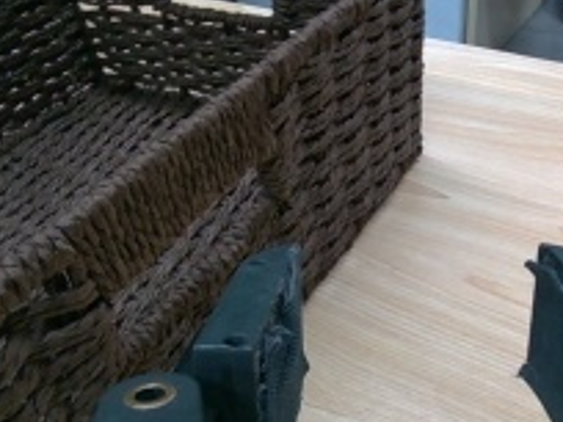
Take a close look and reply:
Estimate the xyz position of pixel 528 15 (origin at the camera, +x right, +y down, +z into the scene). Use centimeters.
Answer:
(79.3, -63.1, 187.4)

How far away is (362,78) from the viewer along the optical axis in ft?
0.897

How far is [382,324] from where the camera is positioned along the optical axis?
0.264 metres

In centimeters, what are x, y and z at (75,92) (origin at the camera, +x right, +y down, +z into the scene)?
(-14.3, -8.3, 45.7)

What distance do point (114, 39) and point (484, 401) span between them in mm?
347

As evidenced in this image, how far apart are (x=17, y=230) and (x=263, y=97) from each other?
191 millimetres

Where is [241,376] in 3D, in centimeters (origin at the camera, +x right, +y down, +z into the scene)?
(-0.5, 2.0, 7.1)

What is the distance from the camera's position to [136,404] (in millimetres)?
67

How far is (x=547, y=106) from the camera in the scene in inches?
15.21

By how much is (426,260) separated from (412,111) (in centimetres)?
8.8

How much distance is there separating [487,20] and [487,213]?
1451 mm

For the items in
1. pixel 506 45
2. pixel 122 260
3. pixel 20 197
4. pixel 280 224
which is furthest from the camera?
pixel 506 45

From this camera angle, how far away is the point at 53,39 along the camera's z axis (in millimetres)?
437

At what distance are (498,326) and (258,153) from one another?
12.8 cm

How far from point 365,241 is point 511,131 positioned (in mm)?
137

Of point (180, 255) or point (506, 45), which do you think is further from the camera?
point (506, 45)

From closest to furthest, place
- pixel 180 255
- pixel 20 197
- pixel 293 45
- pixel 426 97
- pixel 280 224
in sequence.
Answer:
pixel 293 45 → pixel 280 224 → pixel 180 255 → pixel 20 197 → pixel 426 97

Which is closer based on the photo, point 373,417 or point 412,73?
point 373,417

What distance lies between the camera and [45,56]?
0.435 meters

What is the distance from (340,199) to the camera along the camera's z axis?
0.933ft

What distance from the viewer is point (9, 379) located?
0.164 meters

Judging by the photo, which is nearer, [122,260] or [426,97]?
[122,260]

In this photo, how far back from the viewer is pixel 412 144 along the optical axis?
34.2 centimetres
